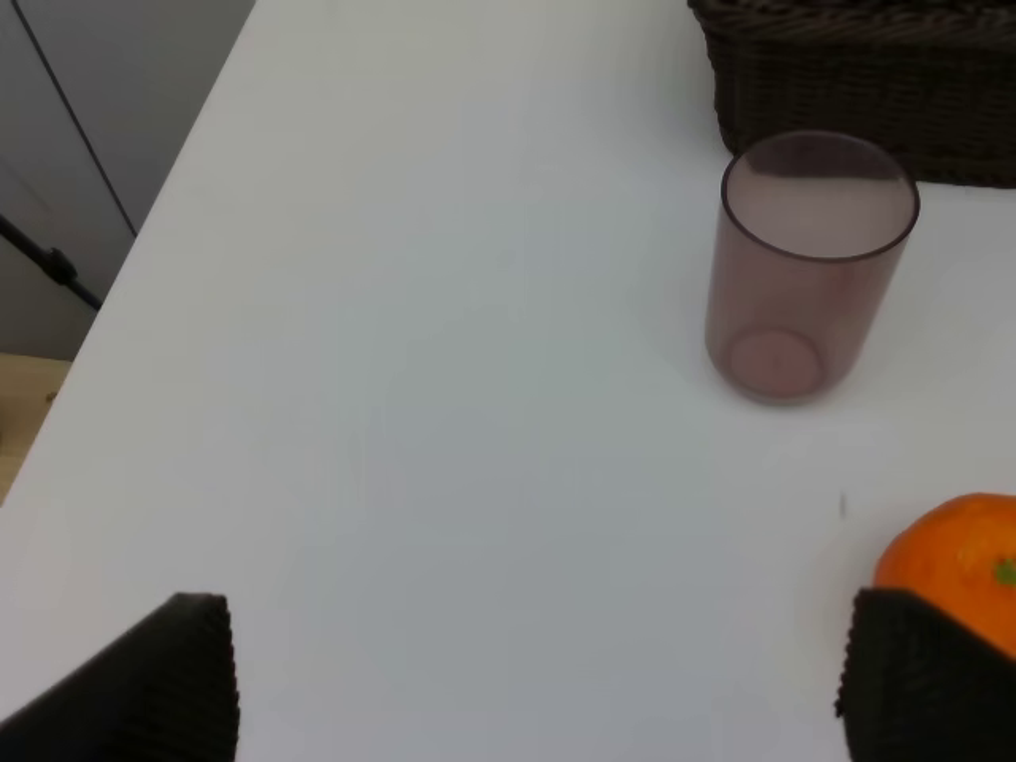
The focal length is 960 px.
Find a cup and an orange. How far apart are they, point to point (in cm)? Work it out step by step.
Cup: pixel (819, 210), depth ≈ 36.5 cm
Orange: pixel (954, 559), depth ≈ 28.8 cm
Offset in the image plane ≈ 11.9 cm
Depth offset = 36.5 - 28.8 = 7.7 cm
Total distance = sqrt(offset in the image plane^2 + depth offset^2) = sqrt(11.9^2 + 7.7^2) = 14.2 cm
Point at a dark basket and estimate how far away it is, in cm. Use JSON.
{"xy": [908, 75], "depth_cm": 38.4}
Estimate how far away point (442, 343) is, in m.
0.418
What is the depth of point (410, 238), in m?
0.453
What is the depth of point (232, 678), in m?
0.122
